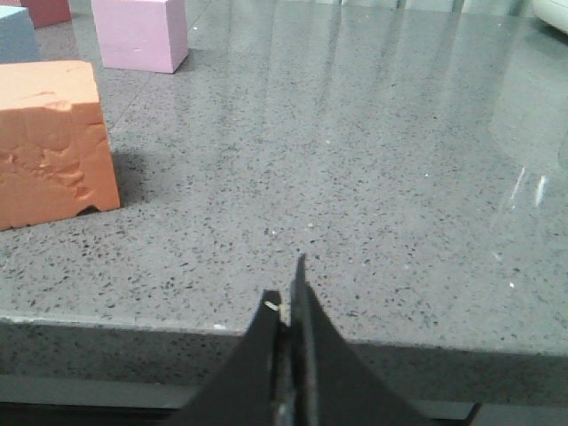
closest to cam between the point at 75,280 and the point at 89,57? The point at 75,280 is in front.
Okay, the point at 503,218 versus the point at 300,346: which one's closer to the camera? Pretty sure it's the point at 300,346.
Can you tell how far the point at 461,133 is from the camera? About 32.8 cm from the camera.
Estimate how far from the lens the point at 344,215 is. Roughly 23.5 cm from the viewpoint.
